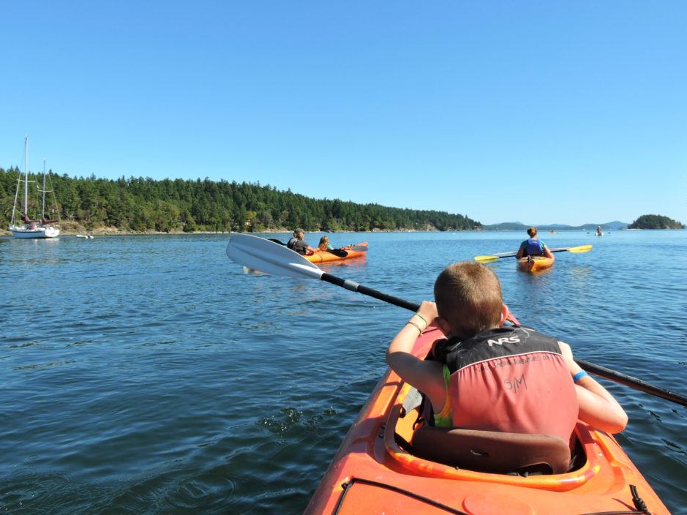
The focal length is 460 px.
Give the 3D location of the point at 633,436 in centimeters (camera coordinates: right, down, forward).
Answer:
(282, 174, 453)

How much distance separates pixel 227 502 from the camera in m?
3.48

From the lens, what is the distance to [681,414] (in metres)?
5.09

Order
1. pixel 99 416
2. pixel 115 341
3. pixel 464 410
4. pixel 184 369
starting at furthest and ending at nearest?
pixel 115 341 > pixel 184 369 > pixel 99 416 > pixel 464 410

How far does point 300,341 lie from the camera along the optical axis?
320 inches

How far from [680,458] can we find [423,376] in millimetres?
3364

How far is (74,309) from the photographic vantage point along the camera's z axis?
35.7ft

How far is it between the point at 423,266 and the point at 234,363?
1806 centimetres

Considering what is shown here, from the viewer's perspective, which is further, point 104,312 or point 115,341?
point 104,312

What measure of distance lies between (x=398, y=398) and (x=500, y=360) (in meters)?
1.61

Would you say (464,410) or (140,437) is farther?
(140,437)

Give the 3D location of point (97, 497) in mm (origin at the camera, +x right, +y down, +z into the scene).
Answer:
(-1903, 1862, 3518)

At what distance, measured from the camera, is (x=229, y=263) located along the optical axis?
23.7 m

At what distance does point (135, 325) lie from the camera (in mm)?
9213

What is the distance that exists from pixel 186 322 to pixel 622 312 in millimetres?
9517

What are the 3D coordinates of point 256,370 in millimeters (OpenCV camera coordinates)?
(-1237, 1606, 6495)

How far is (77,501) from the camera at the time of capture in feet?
11.4

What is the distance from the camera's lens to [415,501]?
2.16 m

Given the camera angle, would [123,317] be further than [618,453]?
Yes

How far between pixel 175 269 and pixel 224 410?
1704 centimetres

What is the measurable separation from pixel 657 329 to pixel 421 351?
6.41m

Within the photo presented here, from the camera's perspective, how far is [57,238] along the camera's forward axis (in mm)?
60832

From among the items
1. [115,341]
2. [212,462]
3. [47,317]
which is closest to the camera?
[212,462]
